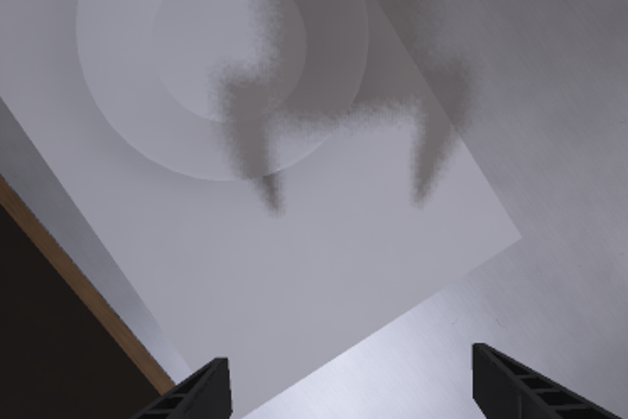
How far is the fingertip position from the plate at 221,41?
Distance from the claw tips to the plate at 221,41 is estimated at 20.6cm.
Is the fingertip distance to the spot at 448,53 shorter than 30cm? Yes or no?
yes
